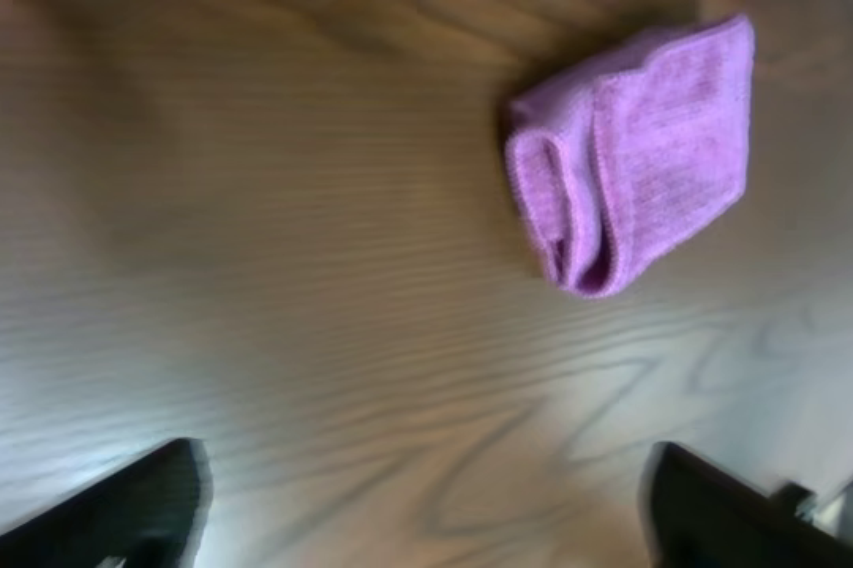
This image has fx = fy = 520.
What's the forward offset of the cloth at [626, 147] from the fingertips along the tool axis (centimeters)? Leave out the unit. 17.7
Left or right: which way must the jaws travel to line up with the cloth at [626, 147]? right
